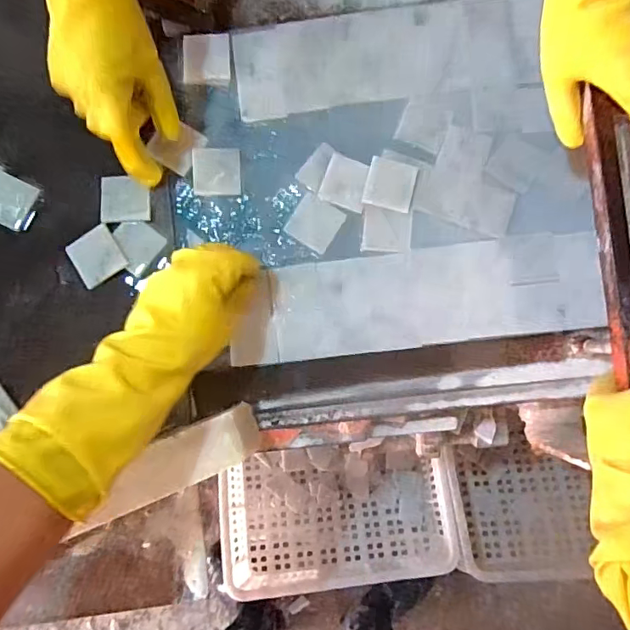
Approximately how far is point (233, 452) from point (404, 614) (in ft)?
3.014

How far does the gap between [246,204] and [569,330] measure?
0.353 metres

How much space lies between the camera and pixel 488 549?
1025 millimetres

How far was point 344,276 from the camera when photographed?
0.514 m

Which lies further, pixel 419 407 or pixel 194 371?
pixel 419 407

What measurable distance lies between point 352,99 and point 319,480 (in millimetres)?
801

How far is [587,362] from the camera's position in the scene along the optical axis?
1.608 ft

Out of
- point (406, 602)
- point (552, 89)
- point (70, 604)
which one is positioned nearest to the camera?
point (552, 89)

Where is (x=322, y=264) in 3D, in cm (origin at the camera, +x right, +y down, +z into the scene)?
(0.7, -5.2, 51.7)

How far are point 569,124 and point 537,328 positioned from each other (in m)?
0.193

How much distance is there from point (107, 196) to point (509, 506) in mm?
978

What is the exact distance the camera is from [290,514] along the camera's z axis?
1.053 meters

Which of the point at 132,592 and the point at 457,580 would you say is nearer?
the point at 132,592

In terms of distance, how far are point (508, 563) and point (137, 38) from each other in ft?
3.550

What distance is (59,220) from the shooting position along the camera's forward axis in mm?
507

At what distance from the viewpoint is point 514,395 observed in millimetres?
508

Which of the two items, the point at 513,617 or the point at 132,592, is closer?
the point at 132,592

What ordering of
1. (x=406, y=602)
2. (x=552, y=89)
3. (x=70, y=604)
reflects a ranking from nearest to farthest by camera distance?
1. (x=552, y=89)
2. (x=70, y=604)
3. (x=406, y=602)

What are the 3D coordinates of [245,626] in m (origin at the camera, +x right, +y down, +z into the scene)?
(-0.145, 0.650, 1.043)

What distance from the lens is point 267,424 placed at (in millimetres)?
519

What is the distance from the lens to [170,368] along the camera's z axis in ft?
1.321

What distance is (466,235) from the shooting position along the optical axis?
50.1 centimetres

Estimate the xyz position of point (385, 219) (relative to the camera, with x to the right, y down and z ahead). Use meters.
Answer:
(0.072, -0.098, 0.511)
